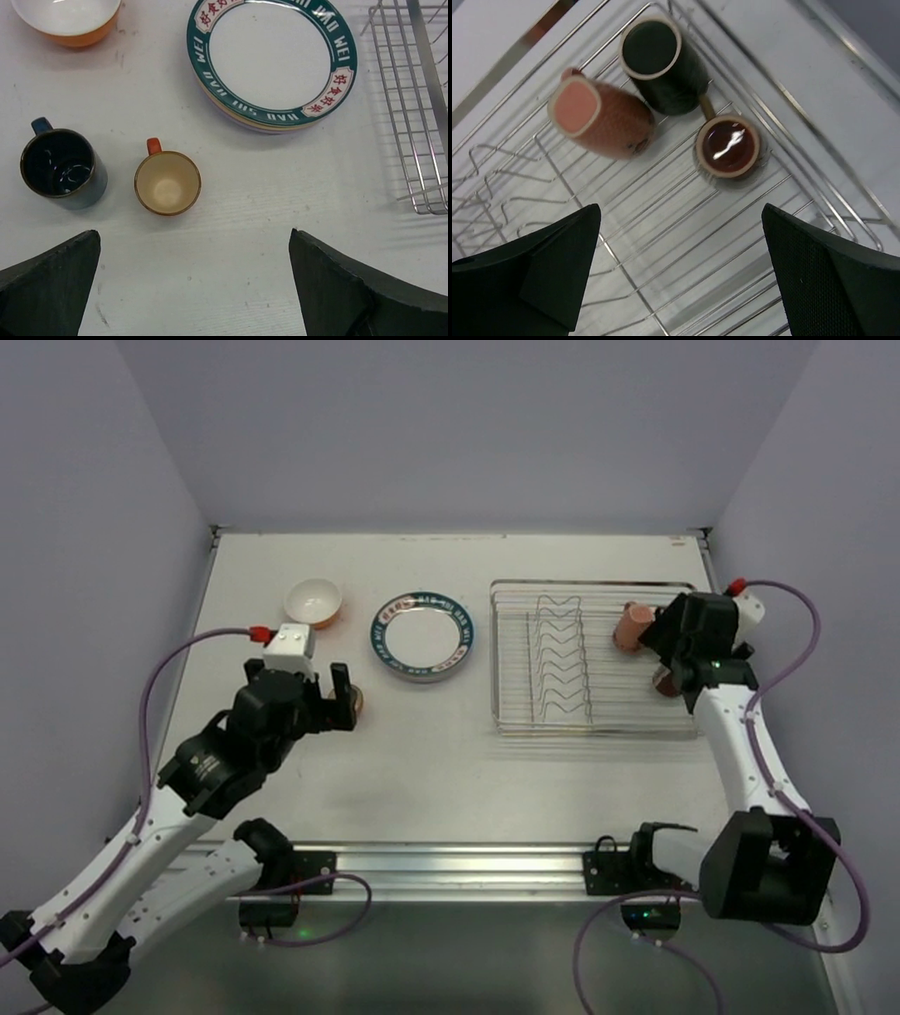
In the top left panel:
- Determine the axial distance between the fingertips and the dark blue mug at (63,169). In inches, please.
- Approximately 6.9 in
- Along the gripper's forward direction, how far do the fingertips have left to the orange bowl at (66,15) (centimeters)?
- Approximately 34.9 cm
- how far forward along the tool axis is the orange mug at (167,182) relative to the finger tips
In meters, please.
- Approximately 0.172 m
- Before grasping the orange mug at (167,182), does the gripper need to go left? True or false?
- True
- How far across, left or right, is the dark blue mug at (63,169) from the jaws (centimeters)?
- Left by 14.6 cm
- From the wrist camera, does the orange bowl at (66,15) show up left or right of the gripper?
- Left
